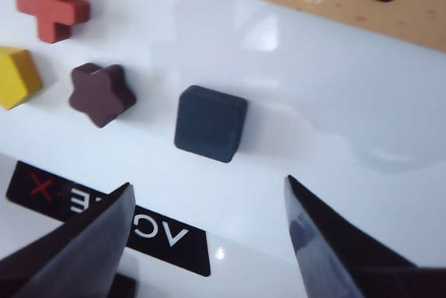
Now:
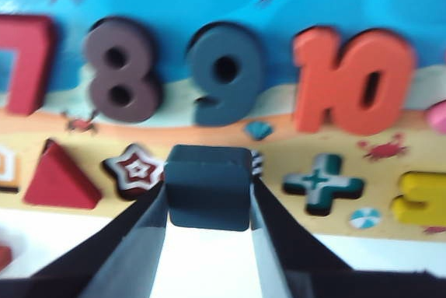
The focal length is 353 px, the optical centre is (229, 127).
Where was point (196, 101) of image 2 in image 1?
out of view
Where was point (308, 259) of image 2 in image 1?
on the gripper
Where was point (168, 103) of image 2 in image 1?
out of view
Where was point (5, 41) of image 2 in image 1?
out of view
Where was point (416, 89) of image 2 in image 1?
out of view
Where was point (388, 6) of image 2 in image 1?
out of view
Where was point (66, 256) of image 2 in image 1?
on the gripper
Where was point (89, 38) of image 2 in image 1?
out of view
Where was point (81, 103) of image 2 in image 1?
out of view
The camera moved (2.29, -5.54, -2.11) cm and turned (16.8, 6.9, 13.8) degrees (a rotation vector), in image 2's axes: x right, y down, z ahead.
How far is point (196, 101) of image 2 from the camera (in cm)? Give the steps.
Match in image 1: out of view, so can't triangulate
Depth by eye ≈ 14.0 cm
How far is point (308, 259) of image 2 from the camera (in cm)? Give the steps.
Match in image 1: it moves with the camera, so can't triangulate
Depth by eye ≈ 8.4 cm
